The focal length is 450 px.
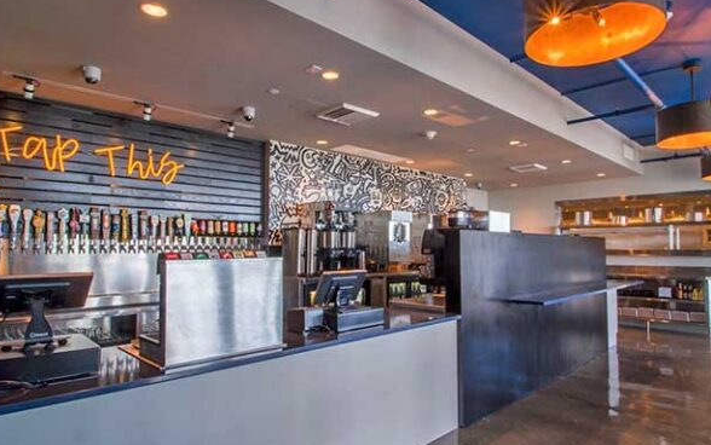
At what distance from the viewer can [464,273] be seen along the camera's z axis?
383 centimetres

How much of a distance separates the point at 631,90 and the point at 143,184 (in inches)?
238

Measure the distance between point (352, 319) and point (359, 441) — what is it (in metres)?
0.80

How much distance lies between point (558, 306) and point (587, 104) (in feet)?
9.54

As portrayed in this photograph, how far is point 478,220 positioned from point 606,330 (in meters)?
3.62

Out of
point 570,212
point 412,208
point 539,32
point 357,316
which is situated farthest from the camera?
point 570,212

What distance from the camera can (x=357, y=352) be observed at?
9.62ft

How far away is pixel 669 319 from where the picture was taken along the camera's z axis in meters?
7.90

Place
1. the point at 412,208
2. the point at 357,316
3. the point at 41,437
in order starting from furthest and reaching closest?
the point at 412,208 > the point at 357,316 > the point at 41,437

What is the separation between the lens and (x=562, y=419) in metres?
3.81

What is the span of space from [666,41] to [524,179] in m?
5.19

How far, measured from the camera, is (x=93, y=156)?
197 inches

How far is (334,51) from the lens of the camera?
136 inches

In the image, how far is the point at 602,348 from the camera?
6.24 meters

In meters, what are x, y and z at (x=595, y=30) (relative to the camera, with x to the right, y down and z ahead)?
(1.39, -1.11, 2.50)

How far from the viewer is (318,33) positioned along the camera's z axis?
3182 millimetres

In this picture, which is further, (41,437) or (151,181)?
(151,181)

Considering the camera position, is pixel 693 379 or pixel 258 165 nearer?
pixel 693 379

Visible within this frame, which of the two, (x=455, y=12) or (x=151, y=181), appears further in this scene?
(x=151, y=181)

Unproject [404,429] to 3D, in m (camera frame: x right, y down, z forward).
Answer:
(0.37, 1.53, 3.21)

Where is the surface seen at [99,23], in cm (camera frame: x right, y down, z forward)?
(-168, -131, 314)

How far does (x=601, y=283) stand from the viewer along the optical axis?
6243mm

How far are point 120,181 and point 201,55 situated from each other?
223 cm
